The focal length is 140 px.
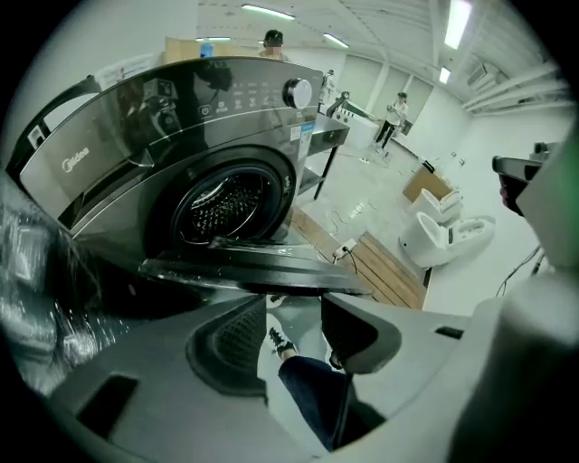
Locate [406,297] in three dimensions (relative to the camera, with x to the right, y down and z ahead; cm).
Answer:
(103.2, 61.4, 94.3)

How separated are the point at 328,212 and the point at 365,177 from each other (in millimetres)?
1187

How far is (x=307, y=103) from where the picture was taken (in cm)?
23.7

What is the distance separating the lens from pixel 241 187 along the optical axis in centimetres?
53.3

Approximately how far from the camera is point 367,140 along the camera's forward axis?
2.53 meters

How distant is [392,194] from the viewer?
195.0cm

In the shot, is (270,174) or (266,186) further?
(266,186)

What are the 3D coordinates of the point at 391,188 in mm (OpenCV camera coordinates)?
(1741, -720, 2046)

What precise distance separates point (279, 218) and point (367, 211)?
4.810 ft

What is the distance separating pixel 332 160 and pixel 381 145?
3500 mm

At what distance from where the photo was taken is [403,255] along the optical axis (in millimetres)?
1352

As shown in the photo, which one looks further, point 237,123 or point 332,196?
point 332,196

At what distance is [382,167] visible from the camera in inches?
94.01

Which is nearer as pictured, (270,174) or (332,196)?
(270,174)

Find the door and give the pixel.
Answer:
[263, 269]

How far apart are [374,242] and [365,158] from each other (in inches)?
81.33

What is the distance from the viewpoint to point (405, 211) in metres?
1.81

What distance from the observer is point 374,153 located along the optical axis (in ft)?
8.82
